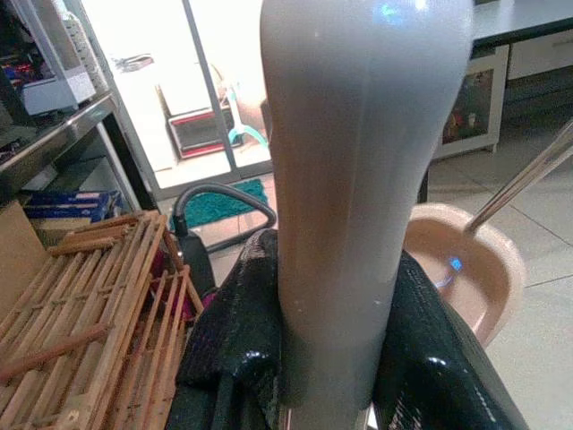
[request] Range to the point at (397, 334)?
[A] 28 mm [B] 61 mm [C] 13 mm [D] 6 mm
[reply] [B]
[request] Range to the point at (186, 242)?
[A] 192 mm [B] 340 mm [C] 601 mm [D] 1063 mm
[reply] [D]
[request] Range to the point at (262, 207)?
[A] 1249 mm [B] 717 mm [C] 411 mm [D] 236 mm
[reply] [A]
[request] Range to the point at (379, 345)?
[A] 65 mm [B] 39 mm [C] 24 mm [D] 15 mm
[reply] [A]
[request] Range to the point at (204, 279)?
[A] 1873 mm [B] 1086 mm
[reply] [B]
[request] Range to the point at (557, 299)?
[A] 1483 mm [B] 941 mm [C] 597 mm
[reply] [B]
